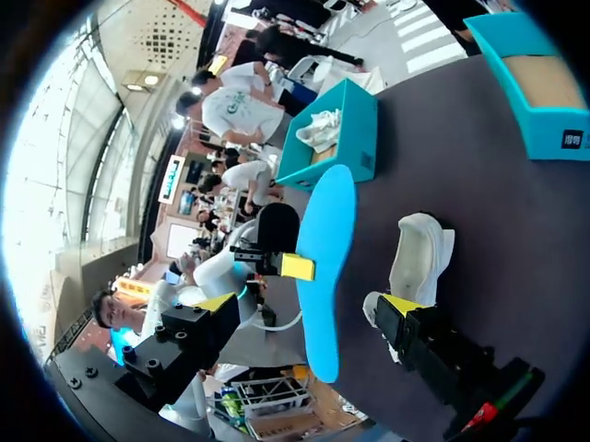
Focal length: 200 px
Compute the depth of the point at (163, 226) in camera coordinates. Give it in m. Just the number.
5.63
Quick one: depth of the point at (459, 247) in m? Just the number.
0.28
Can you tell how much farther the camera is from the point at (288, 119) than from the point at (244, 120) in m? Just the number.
0.21
